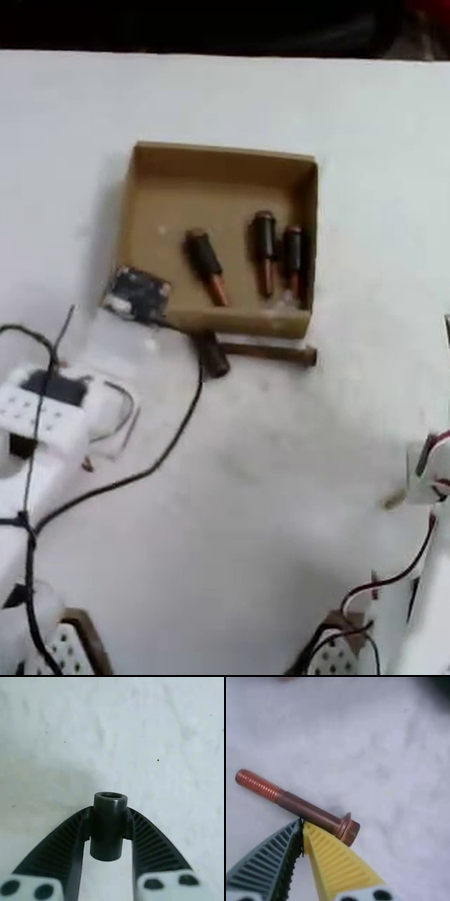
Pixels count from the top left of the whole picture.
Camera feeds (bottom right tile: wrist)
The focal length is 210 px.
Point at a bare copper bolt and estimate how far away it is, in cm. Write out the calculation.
Pixel: (298, 808)
Opposite edges: (242, 769), (357, 833)
Apparent size = sqrt((357 - 242)^2 + (833 - 769)^2) = 132 px
Real size ≈ 8.5 cm
Depth = focal length * real size / apparent size = 210 * 8.5 / 132 = 13.5 cm
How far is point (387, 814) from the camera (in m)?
0.145
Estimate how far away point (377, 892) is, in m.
0.075
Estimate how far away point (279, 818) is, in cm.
14.9
